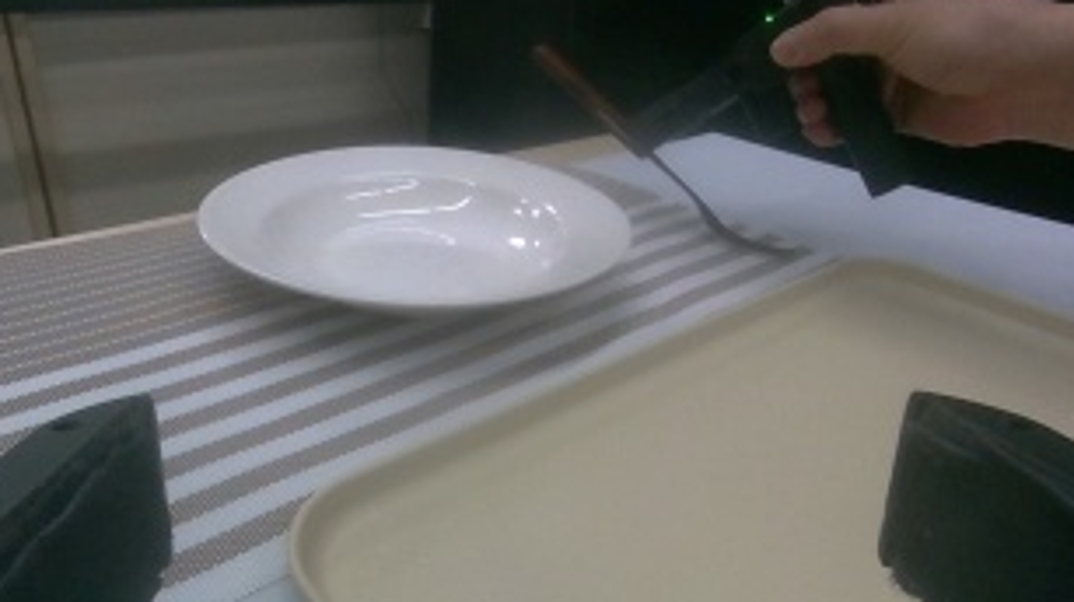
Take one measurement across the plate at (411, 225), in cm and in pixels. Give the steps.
Actual size ≈ 20.6 cm
Edges: (201, 227), (627, 227)
Size in pixels = 627 − 201 = 426 px
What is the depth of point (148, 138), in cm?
146.3
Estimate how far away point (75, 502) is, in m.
0.07
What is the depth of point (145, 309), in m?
0.35
